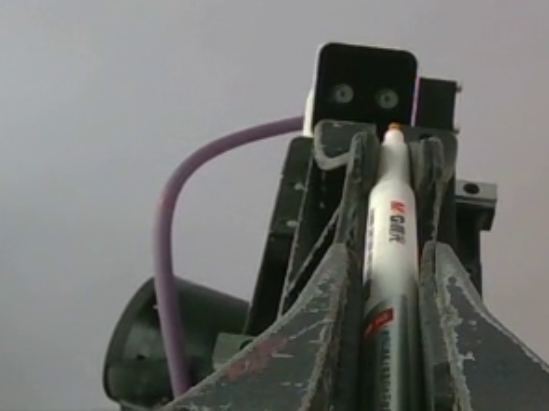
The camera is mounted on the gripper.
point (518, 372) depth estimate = 8.6 cm.
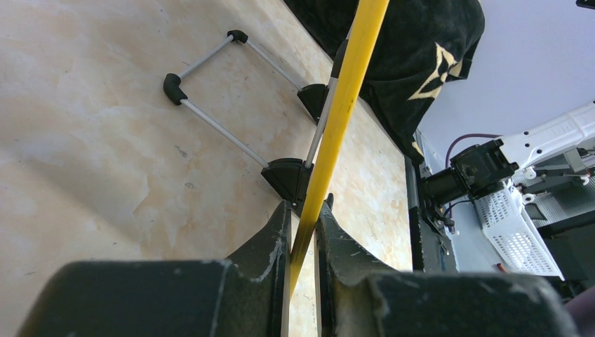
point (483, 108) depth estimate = 79.7 cm.
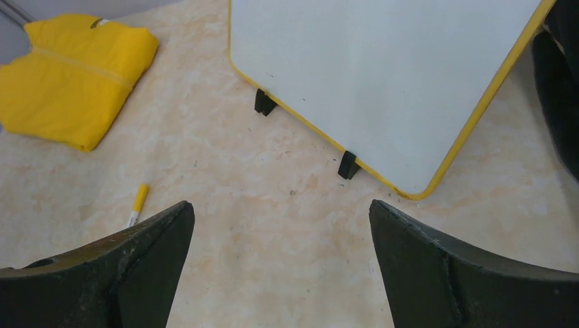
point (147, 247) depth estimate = 10.0 cm.
